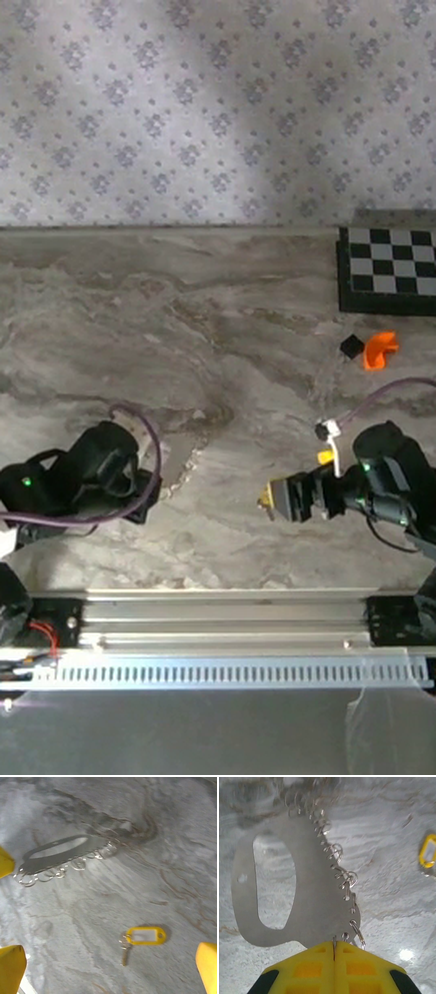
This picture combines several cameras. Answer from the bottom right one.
Are the camera and the surface at [423, 866] separated by more than 30 cm?
Answer: No.
Are the camera and the surface at [408, 872] separated by more than 30 cm?
Answer: No.
Are the camera and the surface at [328, 960] separated by more than 4 cm?
Answer: Yes.
Are the camera and the surface at [372, 839] separated by more than 10 cm?
Answer: Yes.
Are the camera and the surface at [361, 785] separated by more than 14 cm?
Answer: Yes.
Are the camera and the surface at [367, 922] separated by more than 8 cm?
Answer: Yes.
